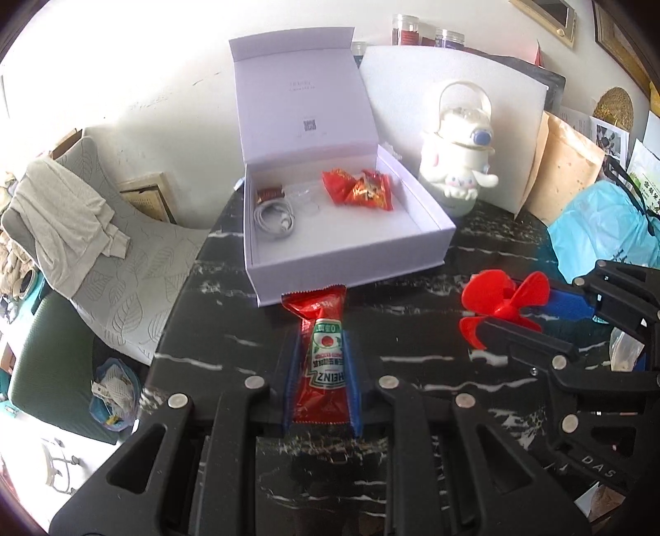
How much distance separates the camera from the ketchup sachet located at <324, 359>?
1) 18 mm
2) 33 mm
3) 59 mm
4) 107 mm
4
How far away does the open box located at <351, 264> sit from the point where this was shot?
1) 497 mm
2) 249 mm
2
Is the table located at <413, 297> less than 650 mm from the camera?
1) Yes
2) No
1
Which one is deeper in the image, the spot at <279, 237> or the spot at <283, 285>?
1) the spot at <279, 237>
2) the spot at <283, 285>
1
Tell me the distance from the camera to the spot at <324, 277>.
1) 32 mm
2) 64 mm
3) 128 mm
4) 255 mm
4
